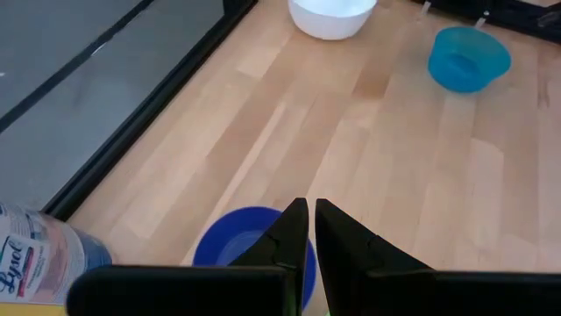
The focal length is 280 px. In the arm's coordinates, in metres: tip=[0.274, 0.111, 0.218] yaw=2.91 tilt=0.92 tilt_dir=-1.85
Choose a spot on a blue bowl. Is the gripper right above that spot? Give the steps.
Blue bowl: pixel (230, 249)
Spot straight below the gripper: (279, 293)
Offset right in the picture ≈ -0.056 m
Offset up in the picture ≈ 0.044 m
Picture right, in the arm's axes = (cos(yaw), sin(yaw)) = (cos(2.91), sin(2.91)) = (-0.973, 0.230)
Picture up, in the arm's axes = (-sin(yaw), cos(yaw)) = (-0.230, -0.973)
Move = offset right × picture right + offset up × picture up = -0.056 × (-0.973, 0.230) + 0.044 × (-0.230, -0.973) = (0.044, -0.056) m
Goal = tip + move = (0.274, 0.111) + (0.044, -0.056) = (0.318, 0.055) m
Distance to move = √(0.044² + (-0.056)²) = 0.071 m
Lined up (within 0.02 m)? 0.071 ≥ 0.02, so no
